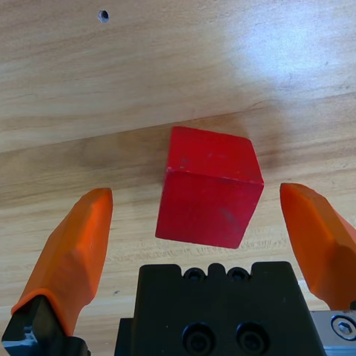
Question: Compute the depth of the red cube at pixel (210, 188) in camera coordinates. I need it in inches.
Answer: 4.7 inches

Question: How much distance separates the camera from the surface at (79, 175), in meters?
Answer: 0.168 meters

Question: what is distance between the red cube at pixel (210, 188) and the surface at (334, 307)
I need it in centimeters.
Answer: 6.2 centimeters

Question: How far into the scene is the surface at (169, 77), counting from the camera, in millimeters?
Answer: 135 millimeters

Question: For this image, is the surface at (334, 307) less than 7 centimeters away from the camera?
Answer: no

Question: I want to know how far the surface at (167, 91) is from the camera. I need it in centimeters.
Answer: 13.8 centimeters

